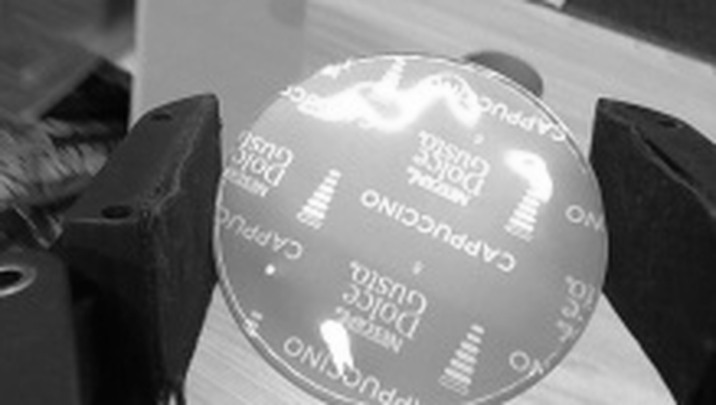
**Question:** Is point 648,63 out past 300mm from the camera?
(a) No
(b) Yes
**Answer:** b

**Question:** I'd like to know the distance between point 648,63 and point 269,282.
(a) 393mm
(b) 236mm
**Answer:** a

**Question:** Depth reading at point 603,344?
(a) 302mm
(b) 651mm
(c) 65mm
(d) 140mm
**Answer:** a

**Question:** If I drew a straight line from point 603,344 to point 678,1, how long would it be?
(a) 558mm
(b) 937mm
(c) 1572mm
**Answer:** c

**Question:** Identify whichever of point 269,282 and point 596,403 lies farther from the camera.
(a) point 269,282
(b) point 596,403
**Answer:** b

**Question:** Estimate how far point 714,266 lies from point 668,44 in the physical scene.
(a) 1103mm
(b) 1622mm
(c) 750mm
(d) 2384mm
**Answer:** b

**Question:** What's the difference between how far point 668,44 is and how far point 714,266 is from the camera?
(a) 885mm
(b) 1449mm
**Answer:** b

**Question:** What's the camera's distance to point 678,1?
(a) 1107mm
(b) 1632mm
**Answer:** b

